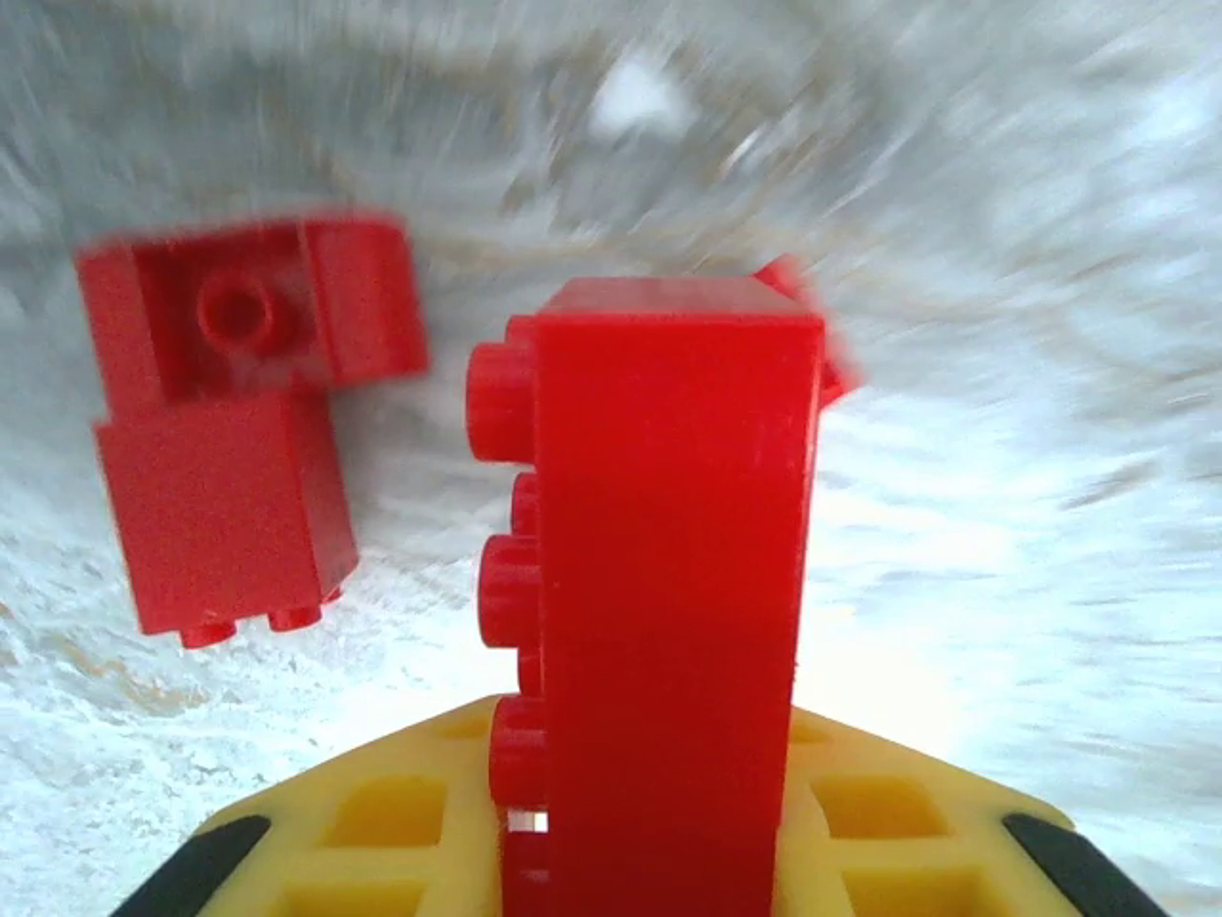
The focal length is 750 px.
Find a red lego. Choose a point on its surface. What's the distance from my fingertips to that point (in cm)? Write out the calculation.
Where the fingertips would meet: pixel (630, 741), depth ≈ 9.3 cm
Red lego: pixel (659, 402), depth ≈ 5.3 cm
Forward = object depth - fingertip depth = 5.3 - 9.3 = -4.0 cm
Right of the fingertips ≈ 0.1 cm
Down from the fingertips ≈ -3.9 cm
Total distance = sqrt(forward^2 + right^2 + down^2) = sqrt((-4.0)^2 + 0.1^2 + (-3.9)^2) = 5.6 cm
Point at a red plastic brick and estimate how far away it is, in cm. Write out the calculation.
Position in the image: (226, 488)
Opposite edges: (208, 402), (251, 615)
Size in the image = sqrt((251 - 208)^2 + (615 - 402)^2) = 217 px
Real size ≈ 3.8 cm
Distance = focal length * real size / size in the image = 750 * 3.8 / 217 = 13.1 cm
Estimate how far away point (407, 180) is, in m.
0.159
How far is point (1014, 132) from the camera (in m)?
0.176
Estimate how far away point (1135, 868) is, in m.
0.196
